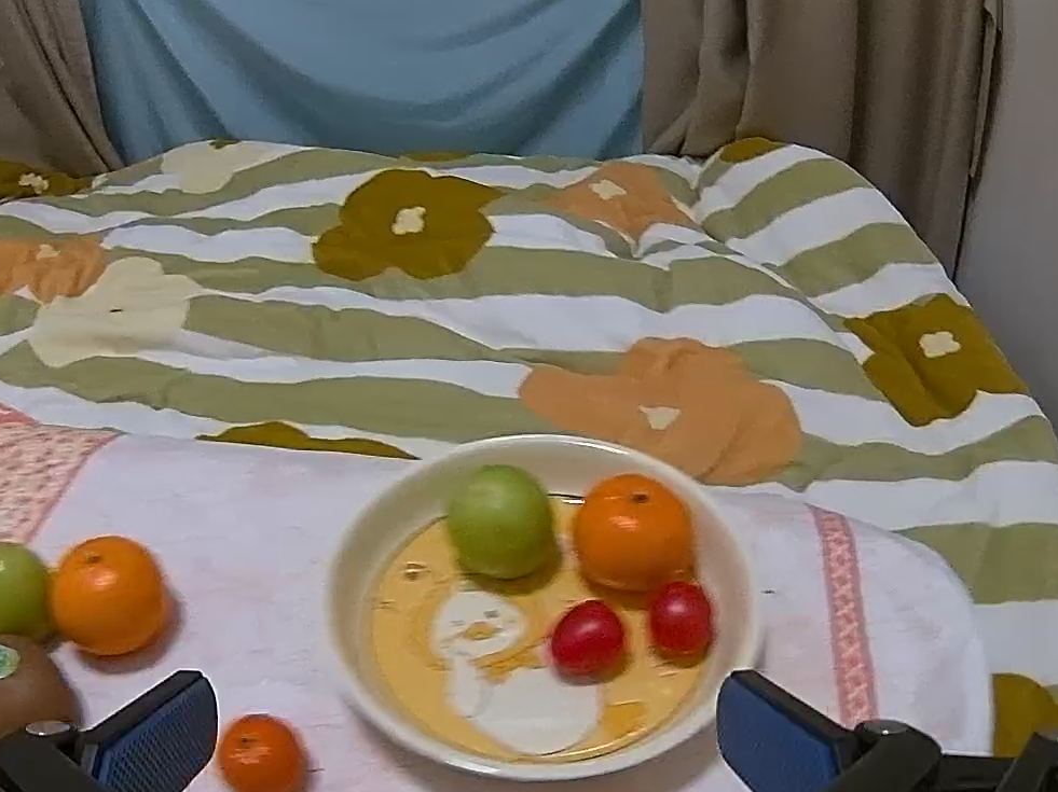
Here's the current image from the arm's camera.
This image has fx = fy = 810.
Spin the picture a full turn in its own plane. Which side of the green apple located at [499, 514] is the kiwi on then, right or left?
left
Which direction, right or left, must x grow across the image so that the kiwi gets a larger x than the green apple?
left
